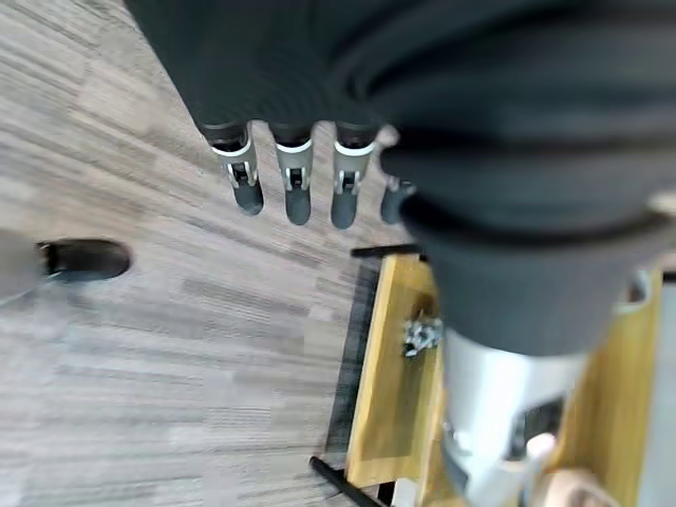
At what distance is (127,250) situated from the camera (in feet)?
1.77

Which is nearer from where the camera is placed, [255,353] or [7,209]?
[7,209]

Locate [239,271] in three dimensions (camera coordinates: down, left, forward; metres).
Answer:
(-0.005, 0.212, 0.661)

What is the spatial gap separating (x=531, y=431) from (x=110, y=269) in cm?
60.2

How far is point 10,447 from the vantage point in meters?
0.46

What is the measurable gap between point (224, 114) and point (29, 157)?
57.5cm

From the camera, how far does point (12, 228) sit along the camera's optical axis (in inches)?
17.84

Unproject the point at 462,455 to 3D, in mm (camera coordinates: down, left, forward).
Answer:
(48, -31, 88)

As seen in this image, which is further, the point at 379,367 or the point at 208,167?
the point at 379,367

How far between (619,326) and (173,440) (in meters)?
0.84

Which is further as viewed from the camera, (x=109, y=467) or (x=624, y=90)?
(x=109, y=467)

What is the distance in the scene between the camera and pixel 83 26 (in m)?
0.49

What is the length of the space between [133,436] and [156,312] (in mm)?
209

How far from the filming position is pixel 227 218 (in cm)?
64.4

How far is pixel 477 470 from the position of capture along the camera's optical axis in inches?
3.38

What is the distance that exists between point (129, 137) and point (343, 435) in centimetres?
78.9

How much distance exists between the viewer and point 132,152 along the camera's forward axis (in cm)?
54.1

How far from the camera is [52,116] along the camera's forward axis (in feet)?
1.56

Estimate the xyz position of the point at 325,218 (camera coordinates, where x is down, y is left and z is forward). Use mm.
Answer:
(-136, 46, 793)

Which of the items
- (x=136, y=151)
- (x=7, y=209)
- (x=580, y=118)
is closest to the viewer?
(x=580, y=118)

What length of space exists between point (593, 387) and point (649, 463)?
136mm

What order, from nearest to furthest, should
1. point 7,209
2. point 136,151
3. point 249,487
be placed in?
1. point 7,209
2. point 136,151
3. point 249,487

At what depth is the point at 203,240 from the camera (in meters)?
0.61
